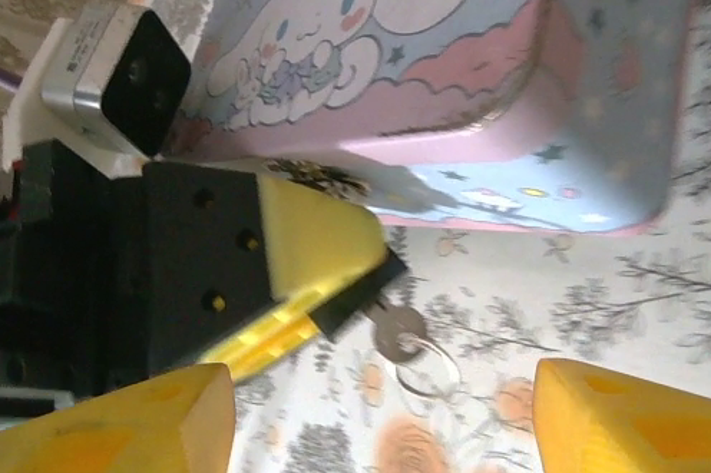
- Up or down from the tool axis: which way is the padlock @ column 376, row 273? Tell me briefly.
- The gripper should go down.
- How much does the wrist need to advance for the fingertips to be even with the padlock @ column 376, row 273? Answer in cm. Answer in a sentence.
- The fingertips would draw even with the padlock @ column 376, row 273 after a forward move of 6.8cm.
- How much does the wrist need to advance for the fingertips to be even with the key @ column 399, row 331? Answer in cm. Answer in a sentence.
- The fingertips would draw even with the key @ column 399, row 331 after a forward move of 11.7cm.
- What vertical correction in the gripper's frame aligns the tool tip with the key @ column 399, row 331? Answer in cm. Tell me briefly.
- Go 8.8cm down.
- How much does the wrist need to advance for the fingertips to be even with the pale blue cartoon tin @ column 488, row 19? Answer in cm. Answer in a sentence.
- The fingertips would draw even with the pale blue cartoon tin @ column 488, row 19 after a forward move of 4.7cm.
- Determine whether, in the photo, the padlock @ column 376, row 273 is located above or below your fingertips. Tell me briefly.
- In the photo, the padlock @ column 376, row 273 is above the fingertips.
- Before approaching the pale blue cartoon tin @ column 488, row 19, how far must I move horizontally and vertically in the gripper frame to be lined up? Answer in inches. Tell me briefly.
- It's 0.9in to the right and 2.1in up.
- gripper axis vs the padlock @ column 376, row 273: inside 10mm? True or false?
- False
